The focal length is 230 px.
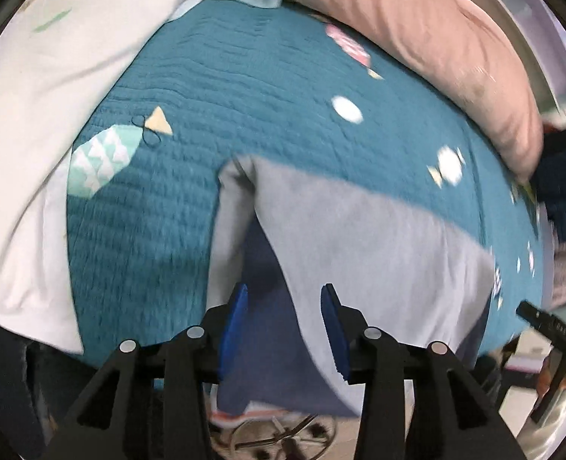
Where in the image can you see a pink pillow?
(433, 37)

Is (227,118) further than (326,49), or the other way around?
(326,49)

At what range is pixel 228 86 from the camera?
214 mm

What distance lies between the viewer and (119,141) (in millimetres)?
169

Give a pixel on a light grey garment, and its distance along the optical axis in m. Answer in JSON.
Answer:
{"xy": [359, 233], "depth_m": 0.217}

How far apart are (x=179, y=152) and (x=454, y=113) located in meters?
0.580

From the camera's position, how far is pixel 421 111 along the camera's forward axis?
0.328 metres

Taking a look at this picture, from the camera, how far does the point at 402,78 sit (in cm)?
32.9

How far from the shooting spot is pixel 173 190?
0.603ft

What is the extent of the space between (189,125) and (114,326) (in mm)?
202

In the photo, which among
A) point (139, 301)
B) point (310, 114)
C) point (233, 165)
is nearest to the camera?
point (139, 301)

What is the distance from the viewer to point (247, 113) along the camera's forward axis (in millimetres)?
217

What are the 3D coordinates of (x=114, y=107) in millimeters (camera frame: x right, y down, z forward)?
(-178, -131, 168)

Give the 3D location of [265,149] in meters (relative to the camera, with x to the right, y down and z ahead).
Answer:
(-0.017, -0.081, 0.218)

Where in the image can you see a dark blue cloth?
[561,176]

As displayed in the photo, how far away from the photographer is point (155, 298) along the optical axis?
16.7cm

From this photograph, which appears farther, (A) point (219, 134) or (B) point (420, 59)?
(B) point (420, 59)

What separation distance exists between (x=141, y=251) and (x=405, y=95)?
462mm

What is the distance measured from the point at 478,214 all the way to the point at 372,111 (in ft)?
1.026

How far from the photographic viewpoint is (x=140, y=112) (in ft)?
0.586

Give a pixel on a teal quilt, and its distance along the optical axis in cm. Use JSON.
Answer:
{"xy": [245, 82], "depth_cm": 22.2}
